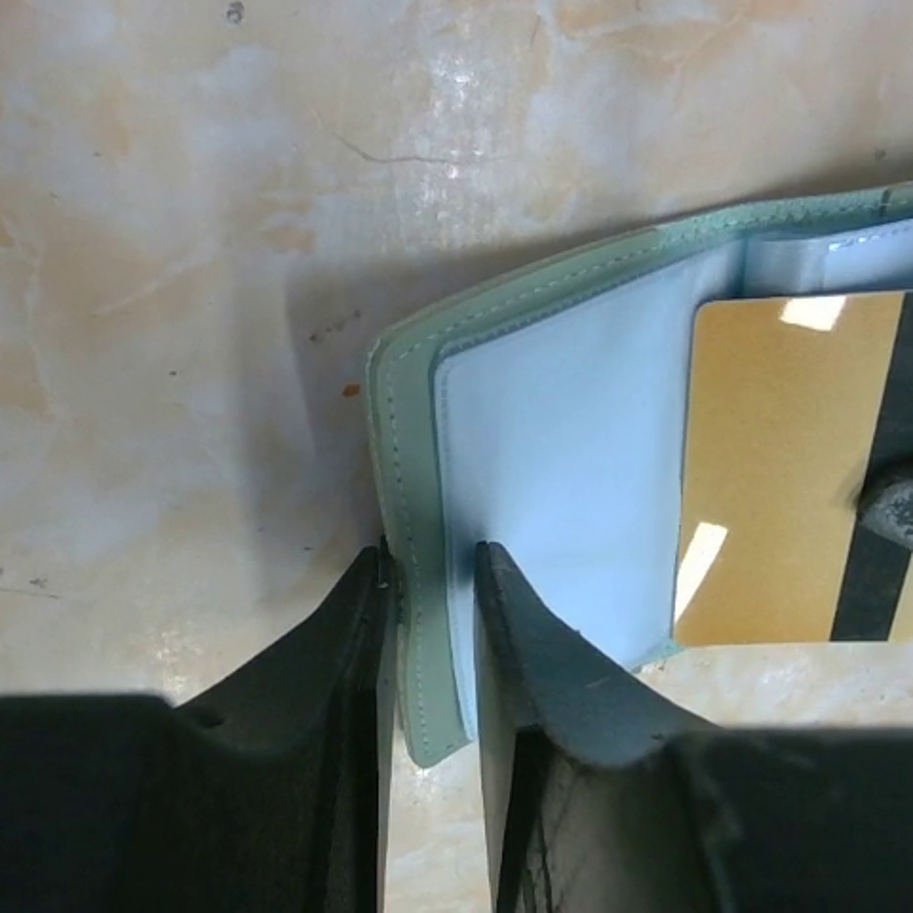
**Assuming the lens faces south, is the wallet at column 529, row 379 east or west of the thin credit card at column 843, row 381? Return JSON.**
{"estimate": "east"}

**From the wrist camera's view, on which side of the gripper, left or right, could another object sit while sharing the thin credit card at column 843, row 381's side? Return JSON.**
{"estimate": "right"}

